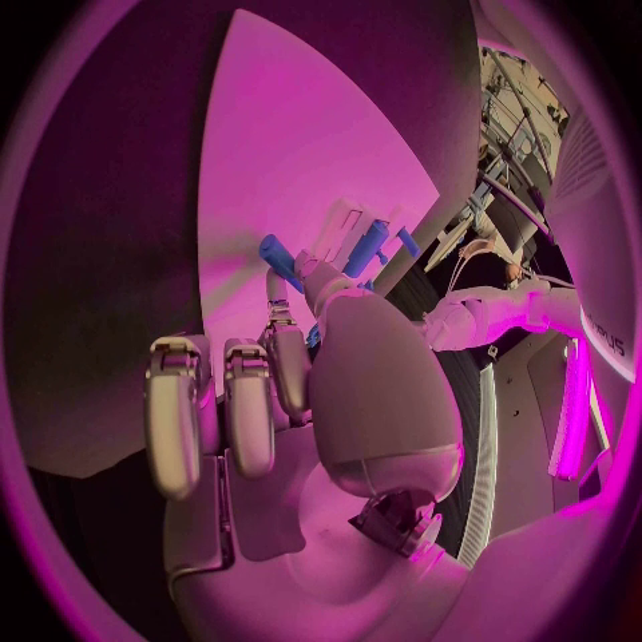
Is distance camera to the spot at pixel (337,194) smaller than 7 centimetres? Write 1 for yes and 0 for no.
0
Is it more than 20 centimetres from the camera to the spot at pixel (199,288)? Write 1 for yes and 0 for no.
0
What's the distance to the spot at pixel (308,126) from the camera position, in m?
0.078 metres
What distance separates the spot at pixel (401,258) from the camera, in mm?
459 millimetres
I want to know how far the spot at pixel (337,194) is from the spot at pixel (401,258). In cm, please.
39.7 centimetres
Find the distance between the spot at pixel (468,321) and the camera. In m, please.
0.305 metres
